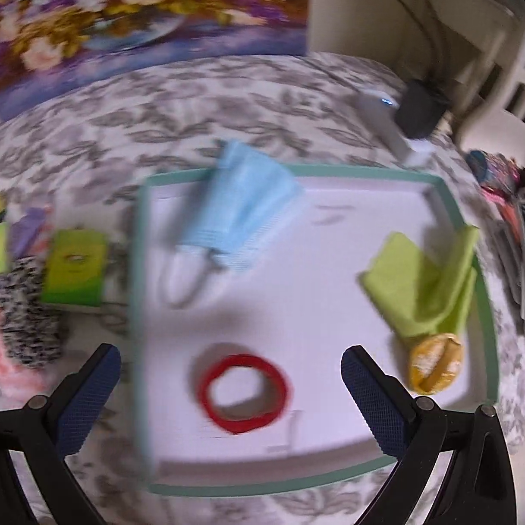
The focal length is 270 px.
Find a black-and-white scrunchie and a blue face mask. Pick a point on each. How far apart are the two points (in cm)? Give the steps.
Black-and-white scrunchie: pixel (30, 327), depth ~ 15.3 cm
Blue face mask: pixel (246, 206), depth ~ 16.6 cm
Gap across the image ~ 17.9 cm
Depth gap = 16.6 - 15.3 = 1.3 cm
Distance = sqrt(gap across the image**2 + depth gap**2) = sqrt(17.9**2 + 1.3**2) = 17.9 cm
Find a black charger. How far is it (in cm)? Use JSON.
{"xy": [418, 107], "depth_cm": 18.0}
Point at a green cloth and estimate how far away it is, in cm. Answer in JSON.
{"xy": [427, 284], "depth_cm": 18.2}
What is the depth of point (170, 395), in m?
0.163
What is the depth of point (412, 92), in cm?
17.7
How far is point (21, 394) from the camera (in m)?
0.158
